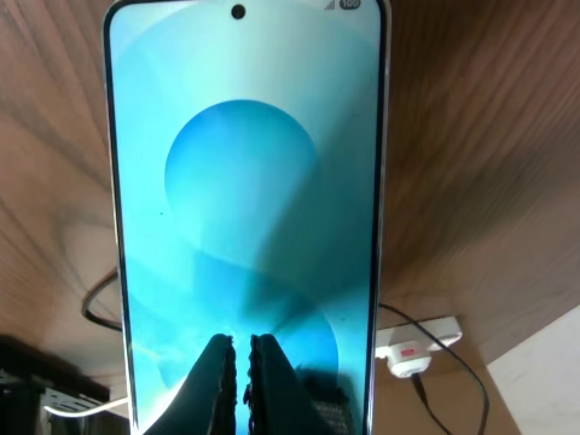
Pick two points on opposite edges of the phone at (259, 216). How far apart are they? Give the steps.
True span ≈ 6.9 cm
Edges: (115, 216), (381, 216)
Span in pixels = 381 - 115 = 266 px
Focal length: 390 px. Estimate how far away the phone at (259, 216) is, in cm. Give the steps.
Depth = focal length * true span / span in pixels = 390 * 6.9 / 266 = 10.1 cm
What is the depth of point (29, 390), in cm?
45.9
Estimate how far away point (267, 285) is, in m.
0.101
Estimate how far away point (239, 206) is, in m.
0.098
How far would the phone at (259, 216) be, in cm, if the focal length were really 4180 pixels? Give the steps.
Depth = focal length * true span / span in pixels = 4180 * 6.9 / 266 = 108.4 cm
